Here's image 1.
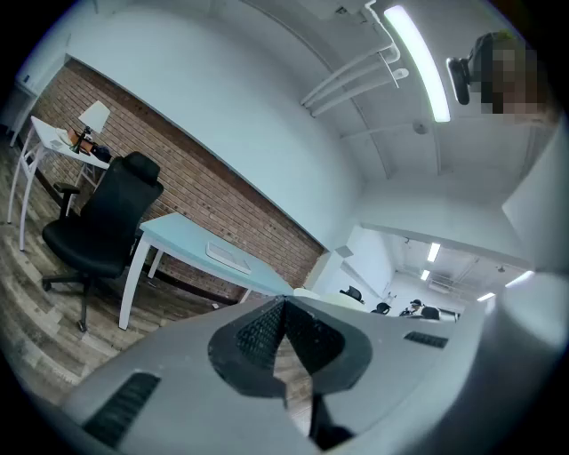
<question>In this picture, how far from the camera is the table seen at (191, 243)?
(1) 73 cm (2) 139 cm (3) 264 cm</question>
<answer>1</answer>
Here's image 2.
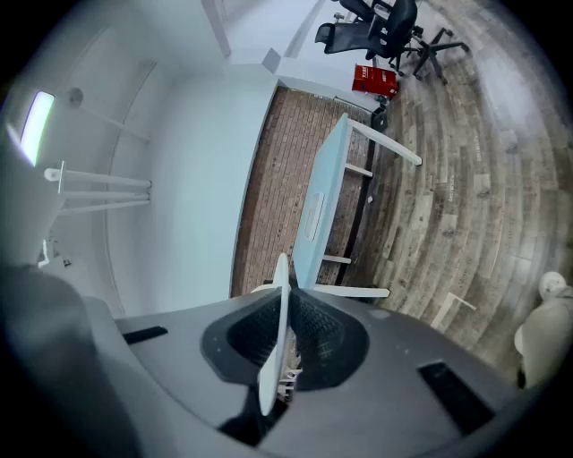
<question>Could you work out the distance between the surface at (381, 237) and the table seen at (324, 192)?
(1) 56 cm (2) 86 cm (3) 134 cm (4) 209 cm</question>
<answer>2</answer>
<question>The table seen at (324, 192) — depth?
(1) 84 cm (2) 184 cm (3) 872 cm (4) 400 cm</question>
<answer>1</answer>
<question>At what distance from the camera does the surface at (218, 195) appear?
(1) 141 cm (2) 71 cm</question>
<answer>1</answer>
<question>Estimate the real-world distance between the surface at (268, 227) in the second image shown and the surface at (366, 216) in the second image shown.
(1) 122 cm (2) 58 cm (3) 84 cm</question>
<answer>1</answer>
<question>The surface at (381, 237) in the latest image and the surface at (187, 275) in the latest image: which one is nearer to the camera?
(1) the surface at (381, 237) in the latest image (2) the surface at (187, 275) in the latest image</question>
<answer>1</answer>
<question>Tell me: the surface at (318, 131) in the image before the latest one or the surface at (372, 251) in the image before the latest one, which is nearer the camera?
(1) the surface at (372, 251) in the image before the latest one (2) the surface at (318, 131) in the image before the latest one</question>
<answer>2</answer>
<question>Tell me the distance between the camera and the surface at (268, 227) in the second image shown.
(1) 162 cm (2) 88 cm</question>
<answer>1</answer>
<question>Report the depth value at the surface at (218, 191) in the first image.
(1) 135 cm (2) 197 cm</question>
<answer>1</answer>
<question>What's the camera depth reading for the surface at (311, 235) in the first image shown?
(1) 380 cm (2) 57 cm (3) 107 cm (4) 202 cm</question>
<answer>4</answer>
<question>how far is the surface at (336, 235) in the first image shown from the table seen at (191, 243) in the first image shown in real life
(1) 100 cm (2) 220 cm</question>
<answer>2</answer>
